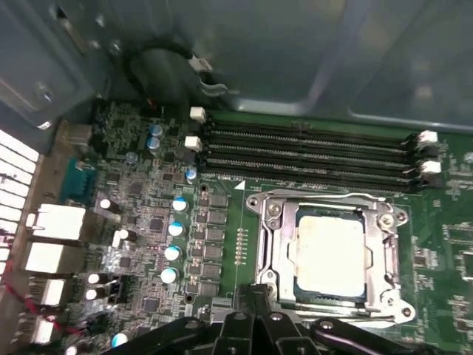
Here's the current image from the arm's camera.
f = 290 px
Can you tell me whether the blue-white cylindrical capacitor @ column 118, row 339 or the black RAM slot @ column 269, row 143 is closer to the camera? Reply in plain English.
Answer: Pretty sure it's the blue-white cylindrical capacitor.
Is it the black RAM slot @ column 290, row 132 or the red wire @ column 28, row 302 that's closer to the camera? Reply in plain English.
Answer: The red wire is closer to the camera.
